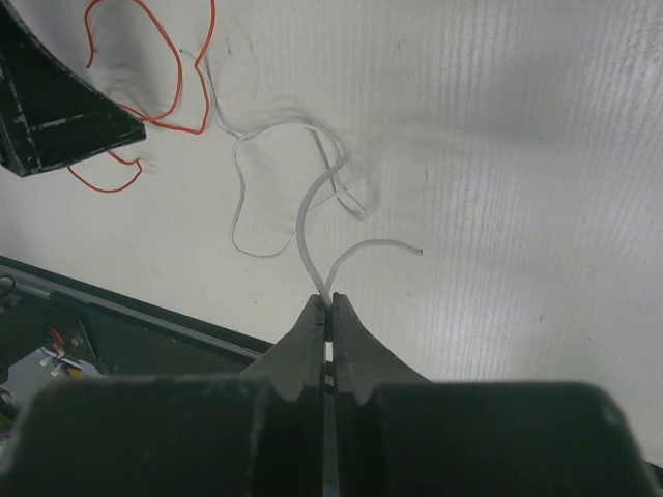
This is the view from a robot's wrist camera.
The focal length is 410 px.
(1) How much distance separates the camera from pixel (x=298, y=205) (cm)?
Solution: approx. 27.4 centimeters
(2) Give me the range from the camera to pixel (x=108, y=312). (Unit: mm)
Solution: approx. 452 millimeters
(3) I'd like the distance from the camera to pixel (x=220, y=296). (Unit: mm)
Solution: approx. 354 millimeters
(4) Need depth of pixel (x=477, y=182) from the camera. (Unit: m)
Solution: approx. 0.217 meters
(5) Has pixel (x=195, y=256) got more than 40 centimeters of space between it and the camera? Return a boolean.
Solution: false
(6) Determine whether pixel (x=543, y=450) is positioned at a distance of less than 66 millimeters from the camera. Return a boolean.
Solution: true
